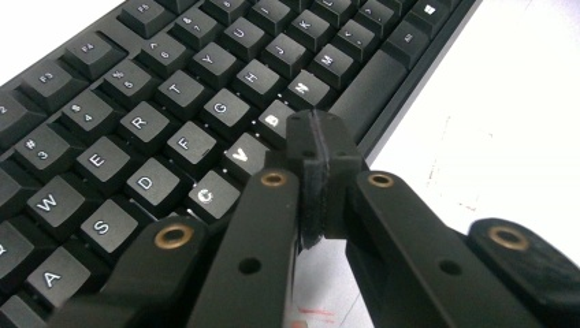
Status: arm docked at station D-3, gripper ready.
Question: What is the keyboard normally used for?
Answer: Typing on a computer

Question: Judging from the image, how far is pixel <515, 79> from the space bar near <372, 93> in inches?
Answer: 3.7

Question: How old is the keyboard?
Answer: Can't tell from the photo

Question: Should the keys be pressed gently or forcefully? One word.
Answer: Gently

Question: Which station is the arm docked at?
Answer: Station D-3

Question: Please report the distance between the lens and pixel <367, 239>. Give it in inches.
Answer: 2.9

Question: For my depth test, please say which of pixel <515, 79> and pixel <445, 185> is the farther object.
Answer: pixel <515, 79>

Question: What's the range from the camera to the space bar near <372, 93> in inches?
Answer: 4.9

